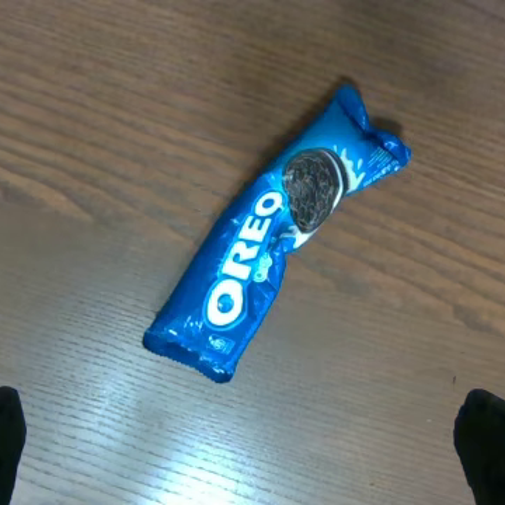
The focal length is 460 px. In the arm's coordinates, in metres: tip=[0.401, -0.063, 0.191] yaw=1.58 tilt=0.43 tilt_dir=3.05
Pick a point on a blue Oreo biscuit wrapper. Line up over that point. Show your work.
Blue Oreo biscuit wrapper: at (275, 230)
Where the gripper would land: (222, 301)
Error right in the picture ≈ 0.030 m
Error up in the picture ≈ 0.042 m
Picture right, in the arm's axes = (cos(yaw), sin(yaw)) = (cos(1.58), sin(1.58)) = (-0.009, 1.000)
Picture up, in the arm's axes = (-sin(yaw), cos(yaw)) = (-1.000, -0.009)
Move = error right × picture right + error up × picture up = 0.030 × (-0.009, 1.000) + 0.042 × (-1.000, -0.009) = (-0.042, 0.030) m
Target = tip + move = (0.401, -0.063) + (-0.042, 0.030) = (0.359, -0.033) m
Distance to move = √((-0.042)² + 0.030²) = 0.052 m
Lined up to begin with (within 0.02 m)? 0.052 ≥ 0.02, so no
